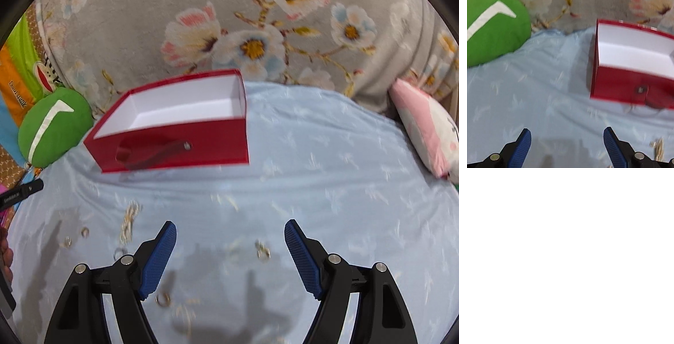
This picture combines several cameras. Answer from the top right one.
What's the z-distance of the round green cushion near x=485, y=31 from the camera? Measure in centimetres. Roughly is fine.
37 cm.
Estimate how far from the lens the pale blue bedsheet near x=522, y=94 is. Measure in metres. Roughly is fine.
0.30 m.
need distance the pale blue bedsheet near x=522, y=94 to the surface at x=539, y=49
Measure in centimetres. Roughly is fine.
19 cm.
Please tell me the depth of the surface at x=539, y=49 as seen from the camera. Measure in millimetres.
426 mm.
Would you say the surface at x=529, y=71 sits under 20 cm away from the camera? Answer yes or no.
No.
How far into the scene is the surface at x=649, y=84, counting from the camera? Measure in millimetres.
234 mm.
